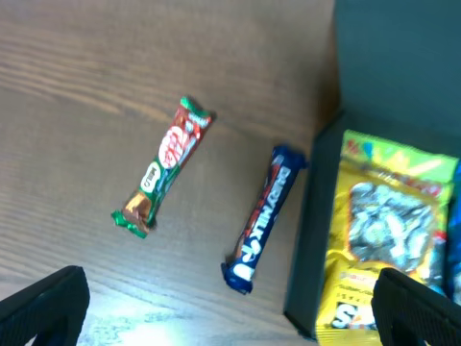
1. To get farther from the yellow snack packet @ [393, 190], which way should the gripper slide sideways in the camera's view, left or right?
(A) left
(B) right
A
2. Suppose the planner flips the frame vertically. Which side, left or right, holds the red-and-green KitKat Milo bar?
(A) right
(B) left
B
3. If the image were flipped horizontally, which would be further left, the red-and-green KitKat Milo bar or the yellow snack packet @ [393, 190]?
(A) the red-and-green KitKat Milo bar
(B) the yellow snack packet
B
